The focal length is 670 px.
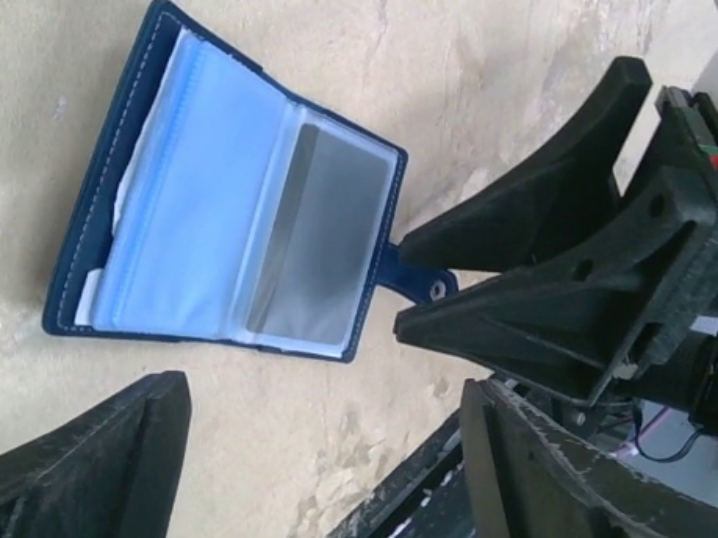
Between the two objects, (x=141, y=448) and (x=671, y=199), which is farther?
(x=671, y=199)

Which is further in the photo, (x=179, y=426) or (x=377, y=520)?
(x=377, y=520)

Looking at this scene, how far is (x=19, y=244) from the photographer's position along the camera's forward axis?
0.208 metres

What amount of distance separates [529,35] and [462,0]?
0.213 feet

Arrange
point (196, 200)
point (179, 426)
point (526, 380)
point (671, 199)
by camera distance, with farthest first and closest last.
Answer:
point (526, 380) → point (196, 200) → point (671, 199) → point (179, 426)

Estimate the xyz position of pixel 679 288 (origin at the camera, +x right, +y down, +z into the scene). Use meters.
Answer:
(0.105, 0.006, 0.218)

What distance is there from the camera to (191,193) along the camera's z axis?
0.220 m

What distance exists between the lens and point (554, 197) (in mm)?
276

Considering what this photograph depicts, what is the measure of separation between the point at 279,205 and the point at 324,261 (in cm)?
3.6

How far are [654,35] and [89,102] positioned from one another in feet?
1.401

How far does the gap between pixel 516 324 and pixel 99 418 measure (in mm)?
178

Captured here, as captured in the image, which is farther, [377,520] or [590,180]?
[377,520]

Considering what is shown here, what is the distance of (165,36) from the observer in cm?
19.5

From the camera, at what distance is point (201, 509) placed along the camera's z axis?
0.918ft

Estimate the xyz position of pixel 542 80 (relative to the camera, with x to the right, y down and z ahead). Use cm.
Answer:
(10.8, -11.1, 39.8)

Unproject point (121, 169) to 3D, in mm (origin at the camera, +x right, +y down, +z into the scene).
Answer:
(-70, -29, 198)

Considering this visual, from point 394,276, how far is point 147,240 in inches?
5.51

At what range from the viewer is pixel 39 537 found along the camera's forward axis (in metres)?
0.079

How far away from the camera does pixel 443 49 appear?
0.330 meters

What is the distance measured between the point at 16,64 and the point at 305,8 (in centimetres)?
11.4

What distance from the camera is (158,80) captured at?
0.654 feet

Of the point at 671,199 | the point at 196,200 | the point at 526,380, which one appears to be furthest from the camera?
the point at 526,380

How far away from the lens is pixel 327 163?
0.911 ft
